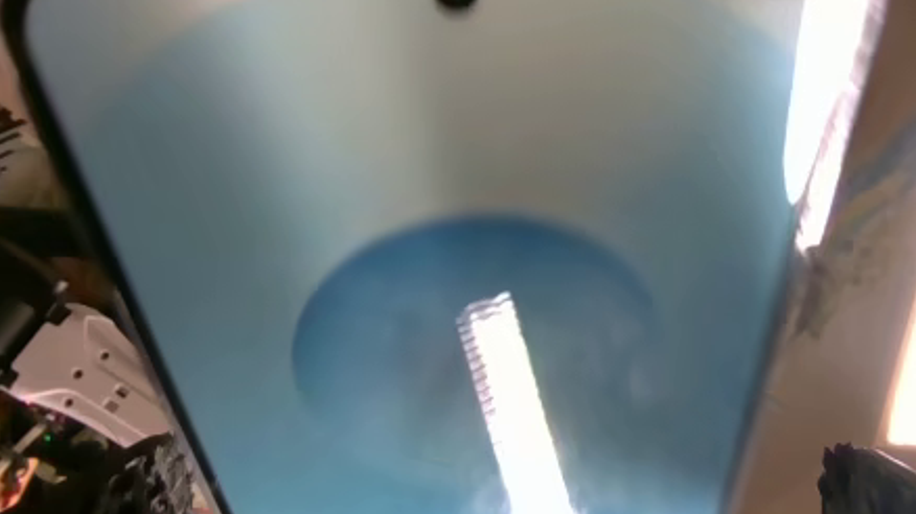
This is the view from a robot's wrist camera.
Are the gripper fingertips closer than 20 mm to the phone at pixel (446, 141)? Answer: Nope.
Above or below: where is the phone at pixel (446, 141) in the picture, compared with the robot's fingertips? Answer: Above.
